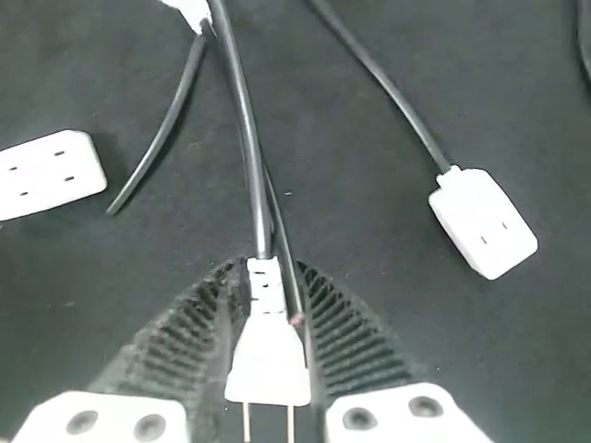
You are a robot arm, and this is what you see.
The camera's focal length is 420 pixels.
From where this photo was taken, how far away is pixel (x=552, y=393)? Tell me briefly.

Pixel (x=552, y=393) sits 9.4 inches from the camera.

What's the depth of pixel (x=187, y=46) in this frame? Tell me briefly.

Measured from the camera, pixel (x=187, y=46) is 7.8 inches away.

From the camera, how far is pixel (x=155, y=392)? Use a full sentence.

The distance from the camera to pixel (x=155, y=392) comes out to 3.2 inches.

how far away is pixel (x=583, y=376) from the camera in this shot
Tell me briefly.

Judging by eye, pixel (x=583, y=376) is 9.4 inches from the camera.

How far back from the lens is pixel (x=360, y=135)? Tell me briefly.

The photo places pixel (x=360, y=135) at a depth of 8.3 inches.

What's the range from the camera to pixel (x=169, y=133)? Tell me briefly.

Pixel (x=169, y=133) has a depth from the camera of 8.1 inches.

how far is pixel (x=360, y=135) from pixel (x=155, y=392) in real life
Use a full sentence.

In the real scene, pixel (x=155, y=392) and pixel (x=360, y=135) are separated by 6.4 inches, point to point.

